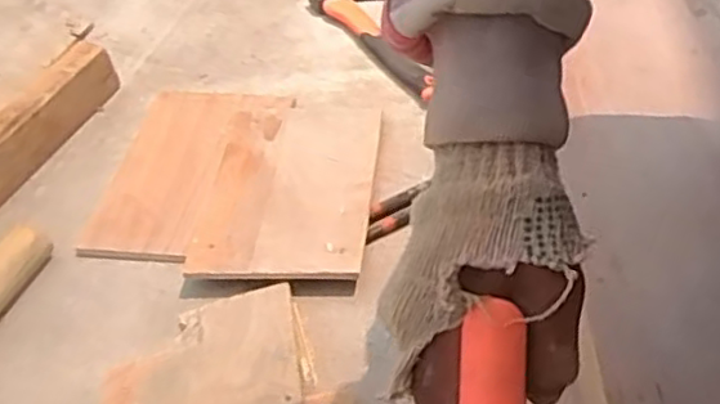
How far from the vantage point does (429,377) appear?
31.7cm

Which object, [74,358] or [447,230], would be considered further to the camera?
[74,358]

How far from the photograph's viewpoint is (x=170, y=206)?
1.036m

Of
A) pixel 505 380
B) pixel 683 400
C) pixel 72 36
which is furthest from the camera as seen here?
pixel 72 36

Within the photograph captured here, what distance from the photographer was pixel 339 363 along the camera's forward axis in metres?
0.844

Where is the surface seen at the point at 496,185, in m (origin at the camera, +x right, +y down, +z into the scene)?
(0.056, -0.006, 0.322)

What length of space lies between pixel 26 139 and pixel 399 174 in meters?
0.504

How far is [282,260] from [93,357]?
0.229 metres

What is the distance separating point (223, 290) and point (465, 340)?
0.645 meters

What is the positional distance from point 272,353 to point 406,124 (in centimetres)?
41.0

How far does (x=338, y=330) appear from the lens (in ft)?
2.868

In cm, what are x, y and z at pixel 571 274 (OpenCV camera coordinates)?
(8.4, 2.9, 30.9)

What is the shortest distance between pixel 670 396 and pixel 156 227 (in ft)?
2.210

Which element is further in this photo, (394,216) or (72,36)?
(72,36)

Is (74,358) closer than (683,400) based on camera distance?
No

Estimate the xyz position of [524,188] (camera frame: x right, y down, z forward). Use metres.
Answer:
(0.068, -0.005, 0.322)

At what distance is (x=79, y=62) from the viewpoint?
3.912 ft

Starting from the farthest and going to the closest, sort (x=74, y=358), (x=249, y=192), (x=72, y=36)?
(x=72, y=36) → (x=249, y=192) → (x=74, y=358)

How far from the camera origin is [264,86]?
3.965 feet

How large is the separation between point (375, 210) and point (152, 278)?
0.274m

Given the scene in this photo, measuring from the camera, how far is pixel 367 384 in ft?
2.710

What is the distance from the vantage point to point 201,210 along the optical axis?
1.007m

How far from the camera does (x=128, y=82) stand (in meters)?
1.264
